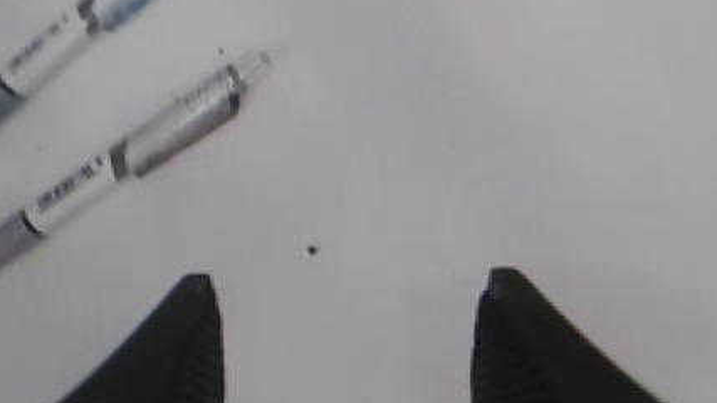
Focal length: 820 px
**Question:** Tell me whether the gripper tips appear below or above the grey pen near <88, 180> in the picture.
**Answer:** below

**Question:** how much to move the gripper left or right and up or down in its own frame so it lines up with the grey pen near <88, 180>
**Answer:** left 8.1 centimeters / down 5.5 centimeters

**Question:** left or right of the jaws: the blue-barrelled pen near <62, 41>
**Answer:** left

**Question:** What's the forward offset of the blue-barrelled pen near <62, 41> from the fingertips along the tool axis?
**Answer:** approx. 16.0 centimeters

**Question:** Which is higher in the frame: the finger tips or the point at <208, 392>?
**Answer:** the finger tips

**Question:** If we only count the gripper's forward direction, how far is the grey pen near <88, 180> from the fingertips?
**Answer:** approx. 14.0 centimeters

